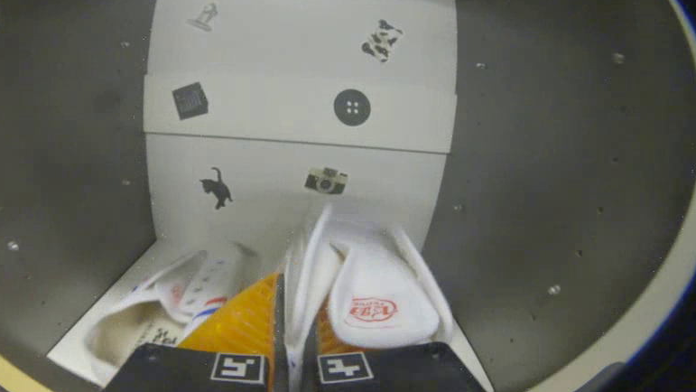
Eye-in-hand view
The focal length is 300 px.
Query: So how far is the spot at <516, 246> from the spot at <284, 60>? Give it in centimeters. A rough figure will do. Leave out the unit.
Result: 29
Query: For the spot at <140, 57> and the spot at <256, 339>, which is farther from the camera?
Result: spot at <140, 57>
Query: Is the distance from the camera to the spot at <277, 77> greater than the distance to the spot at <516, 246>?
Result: yep
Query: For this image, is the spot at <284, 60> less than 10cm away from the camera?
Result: nope
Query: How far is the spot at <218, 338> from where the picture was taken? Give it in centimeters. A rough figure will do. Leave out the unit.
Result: 9
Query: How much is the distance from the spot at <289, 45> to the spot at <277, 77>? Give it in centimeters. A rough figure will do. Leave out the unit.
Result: 4
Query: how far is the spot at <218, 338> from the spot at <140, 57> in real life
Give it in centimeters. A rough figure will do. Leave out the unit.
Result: 31
